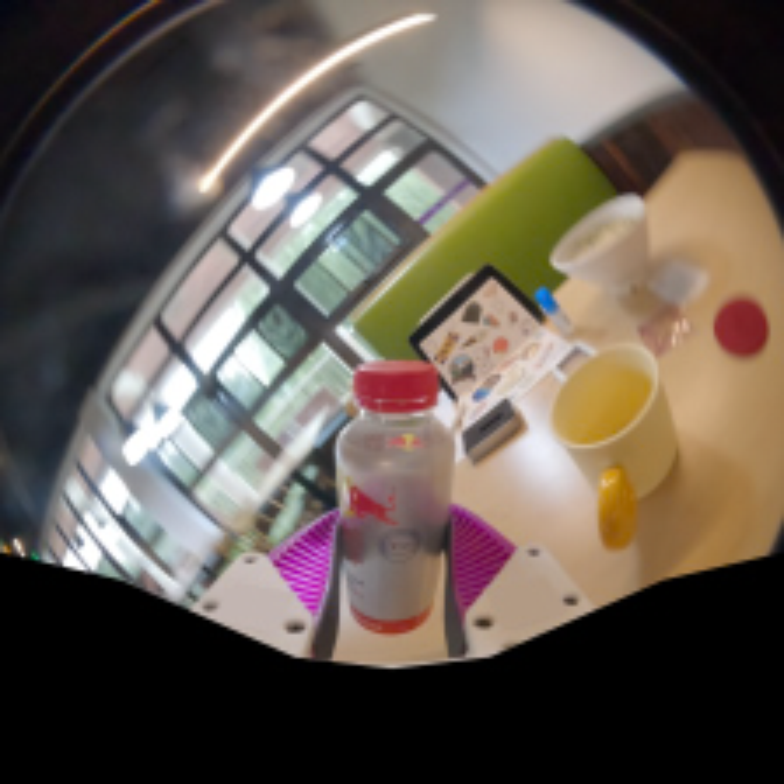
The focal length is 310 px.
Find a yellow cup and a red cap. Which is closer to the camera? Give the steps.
Yellow cup: pixel (614, 418), depth: about 20.1 cm
Red cap: pixel (400, 390), depth: about 10.0 cm
Depths: 10.0 < 20.1
Closer to the camera: red cap
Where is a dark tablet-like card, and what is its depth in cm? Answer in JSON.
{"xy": [477, 334], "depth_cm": 58.6}
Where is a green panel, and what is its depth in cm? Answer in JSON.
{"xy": [509, 225], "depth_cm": 96.6}
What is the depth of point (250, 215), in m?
2.55
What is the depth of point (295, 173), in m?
2.50
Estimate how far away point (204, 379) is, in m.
2.84
